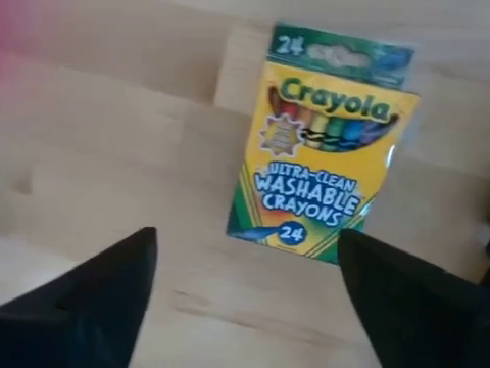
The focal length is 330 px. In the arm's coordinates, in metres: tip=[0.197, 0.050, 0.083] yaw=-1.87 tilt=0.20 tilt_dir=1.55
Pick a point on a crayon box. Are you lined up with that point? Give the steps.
Crayon box: pixel (325, 153)
Spot straight below the gripper: (268, 169)
Gap right in the picture ≈ 0.027 m
Gap up in the picture ≈ 0.010 m
Picture right, in the arm's axes = (cos(yaw), sin(yaw)) = (cos(-1.87), sin(-1.87)) = (-0.295, -0.956)
Picture up, in the arm's axes = (-sin(yaw), cos(yaw)) = (0.956, -0.295)
Move = gap right × picture right + gap up × picture up = 0.027 × (-0.295, -0.956) + 0.010 × (0.956, -0.295) = (0.002, -0.029) m
New position = tip + move = (0.197, 0.050) + (0.002, -0.029) = (0.199, 0.021) m
Distance to move = √(0.002² + (-0.029)²) = 0.029 m
Lined up (within 0.02 m)? 0.029 ≥ 0.02, so no
